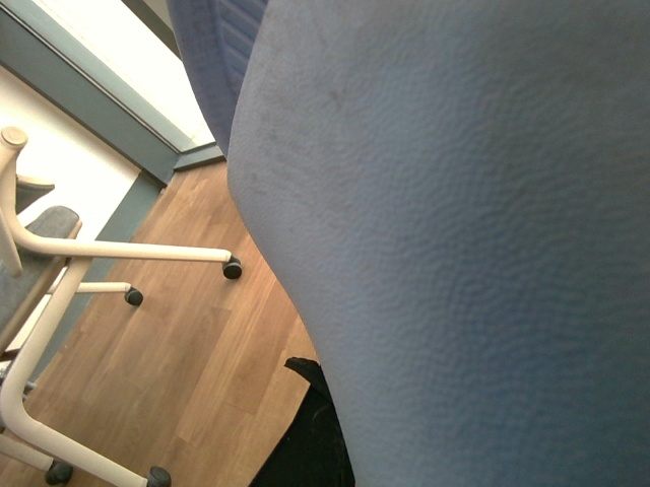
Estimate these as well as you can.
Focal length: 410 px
Is the spot at (x=168, y=430) less than 74in out from the lens? Write 1 for yes and 0 for no.
Answer: 1
Which sits further from the lens, the spot at (x=102, y=396) or the spot at (x=402, y=413)?
Answer: spot at (x=102, y=396)
What depth would a depth sensor at the camera report for the spot at (x=375, y=188) (inches)? Just the number.
Answer: 3.3
